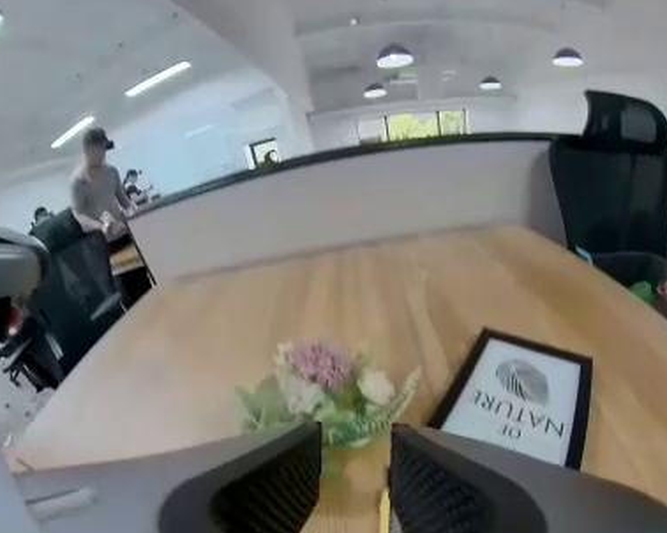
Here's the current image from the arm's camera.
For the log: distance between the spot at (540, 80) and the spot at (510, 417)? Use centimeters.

Roughly 774.3 centimetres.

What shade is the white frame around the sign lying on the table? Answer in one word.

Black

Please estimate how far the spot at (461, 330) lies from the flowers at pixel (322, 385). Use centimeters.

The distance is about 23.6 centimetres.

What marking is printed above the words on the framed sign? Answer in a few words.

A round, fingerprint-like design

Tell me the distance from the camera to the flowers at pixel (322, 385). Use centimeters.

Around 26.0 centimetres.

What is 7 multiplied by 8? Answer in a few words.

It is 56

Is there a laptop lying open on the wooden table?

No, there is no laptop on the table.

